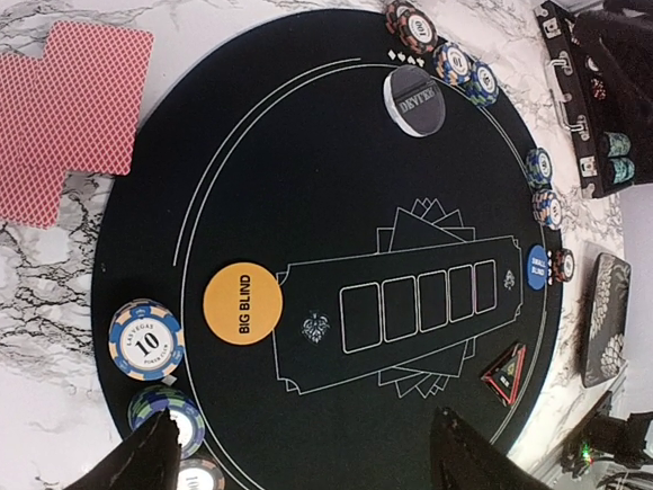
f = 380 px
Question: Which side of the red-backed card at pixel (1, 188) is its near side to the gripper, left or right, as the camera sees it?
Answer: right

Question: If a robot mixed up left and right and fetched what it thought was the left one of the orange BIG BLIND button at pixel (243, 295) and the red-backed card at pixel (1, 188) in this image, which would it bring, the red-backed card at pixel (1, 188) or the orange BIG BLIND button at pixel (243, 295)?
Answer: the orange BIG BLIND button

